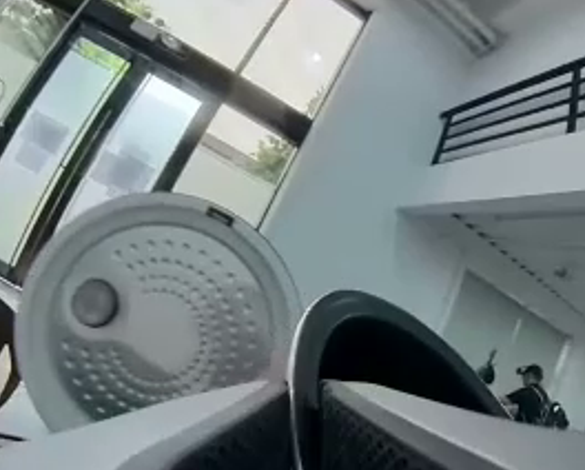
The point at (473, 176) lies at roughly 10.2 feet from the camera.
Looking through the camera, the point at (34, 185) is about 10.3 feet away.
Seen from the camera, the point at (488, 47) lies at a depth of 13.8 feet.
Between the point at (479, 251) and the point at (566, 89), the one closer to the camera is the point at (566, 89).
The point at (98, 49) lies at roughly 10.8 feet from the camera.
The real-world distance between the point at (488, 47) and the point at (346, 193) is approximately 10.7 feet.
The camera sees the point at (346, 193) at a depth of 13.0 feet.
